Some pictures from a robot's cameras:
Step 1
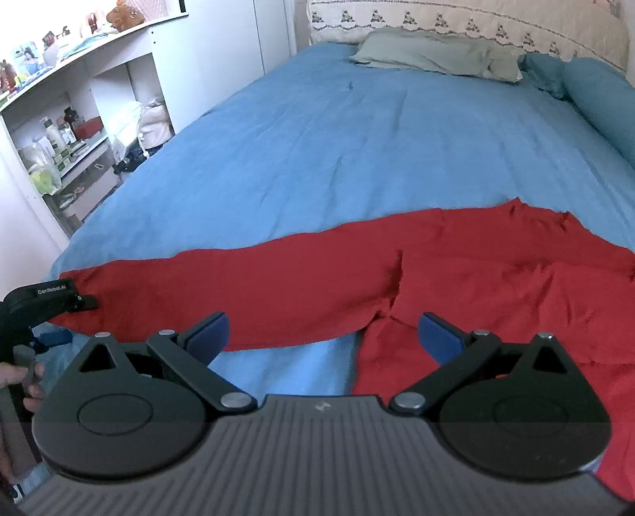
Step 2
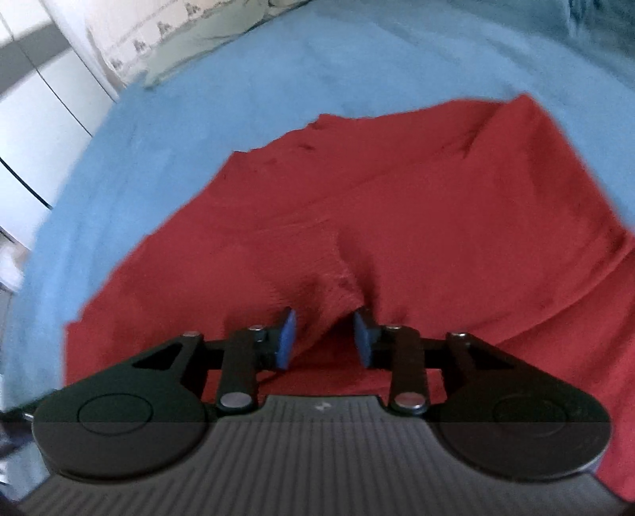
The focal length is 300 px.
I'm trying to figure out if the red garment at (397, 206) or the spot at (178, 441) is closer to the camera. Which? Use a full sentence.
From the camera's viewpoint, the closer of the red garment at (397, 206) and the spot at (178, 441) is the spot at (178, 441).

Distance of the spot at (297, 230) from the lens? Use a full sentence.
From the lens, the spot at (297, 230) is about 7.6 inches away.

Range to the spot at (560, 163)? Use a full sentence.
From the lens, the spot at (560, 163) is about 6.0 inches away.

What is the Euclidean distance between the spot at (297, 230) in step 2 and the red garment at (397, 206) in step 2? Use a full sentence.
The real-world distance between the spot at (297, 230) in step 2 and the red garment at (397, 206) in step 2 is approximately 2.6 inches.

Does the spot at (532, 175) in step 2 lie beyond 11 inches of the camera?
no

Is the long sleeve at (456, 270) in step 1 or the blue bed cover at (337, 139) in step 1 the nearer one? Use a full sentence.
Of the long sleeve at (456, 270) in step 1 and the blue bed cover at (337, 139) in step 1, nearest the camera position is the long sleeve.

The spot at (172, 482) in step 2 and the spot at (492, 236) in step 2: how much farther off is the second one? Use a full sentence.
The camera's distance to the spot at (492, 236) in step 2 is greater than its distance to the spot at (172, 482) in step 2 by 4.5 inches.

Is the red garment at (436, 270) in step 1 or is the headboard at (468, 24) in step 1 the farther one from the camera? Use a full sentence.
Between the headboard at (468, 24) in step 1 and the red garment at (436, 270) in step 1, the one that lies farther from the camera is the headboard.

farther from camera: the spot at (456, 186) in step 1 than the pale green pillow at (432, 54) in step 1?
no

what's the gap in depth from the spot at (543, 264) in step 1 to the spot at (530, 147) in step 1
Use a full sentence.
Taking the spot at (543, 264) in step 1 as the reference, the spot at (530, 147) in step 1 is farther away by 9.9 inches.

